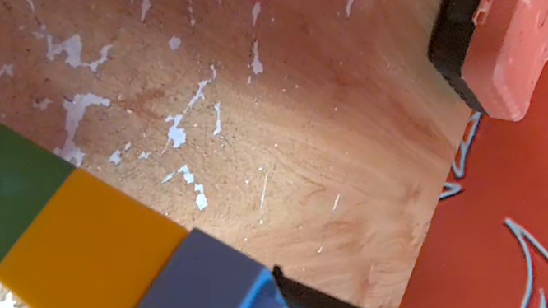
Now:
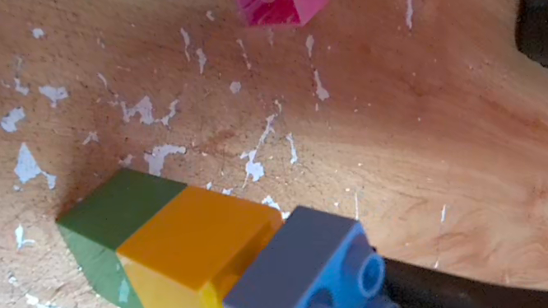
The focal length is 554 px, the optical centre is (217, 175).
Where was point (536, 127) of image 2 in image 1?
[425, 133]
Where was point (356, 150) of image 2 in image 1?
[275, 130]
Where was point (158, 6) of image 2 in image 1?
out of view
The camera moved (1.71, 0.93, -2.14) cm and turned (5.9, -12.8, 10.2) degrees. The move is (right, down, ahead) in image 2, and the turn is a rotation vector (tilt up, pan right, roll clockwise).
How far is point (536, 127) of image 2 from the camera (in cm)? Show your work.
Match in image 1: (425, 133)
Lens distortion: small
Corrected for the turn = (425, 133) rotated by (-5.9, 12.8, -10.2) degrees = (572, 136)
Parallax in x = 572 − 536 = 36 px
Pixels from centre = 572 − 217 = 355 px
Depth = (focal length × move right − pixels from centre × move ahead) ÷ parallax = (554 × 1.71 − 355 × (-2.14)) ÷ 36 = (947.34 − (-759.7)) ÷ 36 = 1707.04 ÷ 36 = 47.4 cm
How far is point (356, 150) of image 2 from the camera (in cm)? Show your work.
Match in image 1: (275, 130)
Lens distortion: small
Corrected for the turn = (275, 130) rotated by (-5.9, 12.8, -10.2) degrees = (400, 165)
Parallax in x = 400 − 356 = 44 px
Pixels from centre = 400 − 217 = 183 px
Depth = (focal length × move right − pixels from centre × move ahead) ÷ parallax = (554 × 1.71 − 183 × (-2.14)) ÷ 44 = (947.34 − (-391.62)) ÷ 44 = 1338.96 ÷ 44 = 30.4 cm
